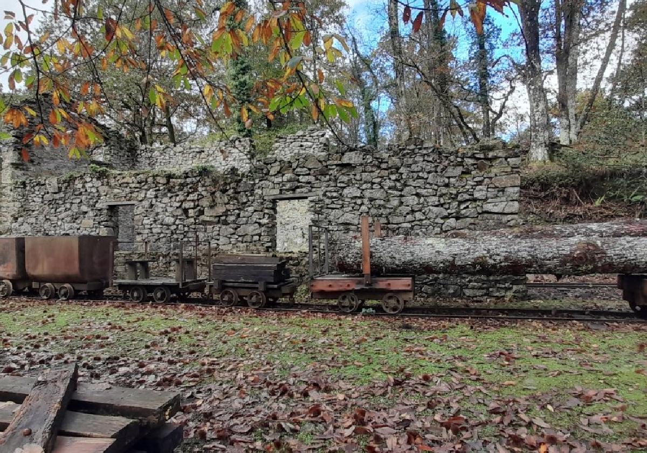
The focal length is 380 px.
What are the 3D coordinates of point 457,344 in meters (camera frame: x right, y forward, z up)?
(1.78, 5.03, -1.57)

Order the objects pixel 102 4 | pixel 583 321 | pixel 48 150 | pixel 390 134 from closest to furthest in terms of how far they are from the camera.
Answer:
pixel 583 321 → pixel 48 150 → pixel 102 4 → pixel 390 134

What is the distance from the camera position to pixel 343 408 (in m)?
3.26

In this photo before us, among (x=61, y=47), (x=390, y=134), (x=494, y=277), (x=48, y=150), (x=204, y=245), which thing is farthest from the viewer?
(x=390, y=134)

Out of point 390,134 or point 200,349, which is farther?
point 390,134

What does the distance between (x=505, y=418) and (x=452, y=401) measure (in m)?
0.45

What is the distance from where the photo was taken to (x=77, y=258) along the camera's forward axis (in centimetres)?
877

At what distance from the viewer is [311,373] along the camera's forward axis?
4.05 meters

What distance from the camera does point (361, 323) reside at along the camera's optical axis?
6.38 metres

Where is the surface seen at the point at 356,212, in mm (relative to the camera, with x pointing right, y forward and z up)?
(846, 9656, 351)

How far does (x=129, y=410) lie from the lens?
87.4 inches

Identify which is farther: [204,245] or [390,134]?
[390,134]

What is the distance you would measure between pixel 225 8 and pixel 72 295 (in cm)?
878

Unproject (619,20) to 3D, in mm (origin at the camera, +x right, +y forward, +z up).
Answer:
(12458, 15922, 8672)

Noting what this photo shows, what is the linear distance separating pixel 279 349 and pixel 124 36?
379cm

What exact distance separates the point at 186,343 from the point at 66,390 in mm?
3217

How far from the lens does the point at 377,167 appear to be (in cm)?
955

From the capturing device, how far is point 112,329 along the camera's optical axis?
19.8 feet

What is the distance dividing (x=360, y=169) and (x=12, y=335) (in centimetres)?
757

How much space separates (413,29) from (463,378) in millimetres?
3247

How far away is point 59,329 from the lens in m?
6.11

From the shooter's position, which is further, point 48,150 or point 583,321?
point 48,150

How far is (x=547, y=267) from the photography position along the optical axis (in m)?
6.50
